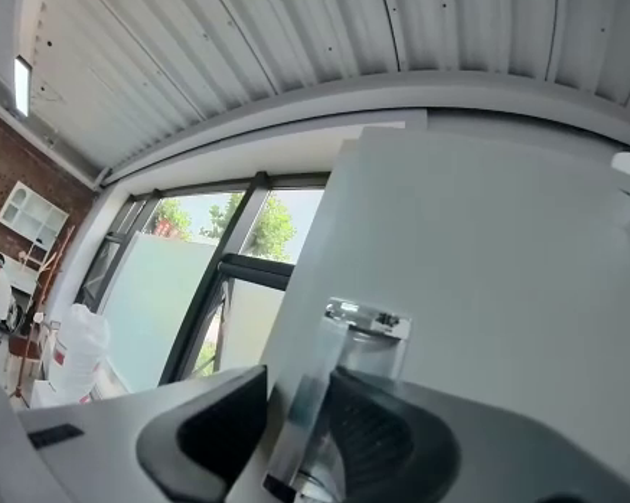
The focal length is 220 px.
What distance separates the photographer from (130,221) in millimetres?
2328

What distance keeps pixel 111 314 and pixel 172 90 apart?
2111 mm

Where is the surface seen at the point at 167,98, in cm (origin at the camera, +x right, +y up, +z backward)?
(-115.0, 124.2, -135.4)

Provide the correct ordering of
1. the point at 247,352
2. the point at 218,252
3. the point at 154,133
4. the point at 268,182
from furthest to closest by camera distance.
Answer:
the point at 154,133, the point at 268,182, the point at 218,252, the point at 247,352

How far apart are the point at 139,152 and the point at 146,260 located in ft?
4.667

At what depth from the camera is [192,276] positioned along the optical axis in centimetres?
141.5

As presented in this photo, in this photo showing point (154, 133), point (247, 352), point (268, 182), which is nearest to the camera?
point (247, 352)

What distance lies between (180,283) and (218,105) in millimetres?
1333

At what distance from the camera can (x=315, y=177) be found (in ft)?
4.470

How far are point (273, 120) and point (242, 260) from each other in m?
0.847

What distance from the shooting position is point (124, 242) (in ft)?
6.735

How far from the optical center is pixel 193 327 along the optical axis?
1.080 meters

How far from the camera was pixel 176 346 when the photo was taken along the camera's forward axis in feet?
3.363

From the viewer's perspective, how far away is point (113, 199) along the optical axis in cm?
241.2

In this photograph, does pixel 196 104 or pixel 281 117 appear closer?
pixel 281 117

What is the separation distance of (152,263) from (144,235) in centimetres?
51.4

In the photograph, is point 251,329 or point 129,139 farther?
point 129,139

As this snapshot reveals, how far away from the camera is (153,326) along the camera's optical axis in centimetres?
134.4

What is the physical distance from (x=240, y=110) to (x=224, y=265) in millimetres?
1049

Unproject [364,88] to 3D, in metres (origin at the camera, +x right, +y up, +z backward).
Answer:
(0.241, 0.789, -0.926)

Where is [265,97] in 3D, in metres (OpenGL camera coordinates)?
(-0.307, 1.005, -1.252)

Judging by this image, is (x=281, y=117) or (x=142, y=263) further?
(x=142, y=263)

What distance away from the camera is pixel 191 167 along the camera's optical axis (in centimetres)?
167.4
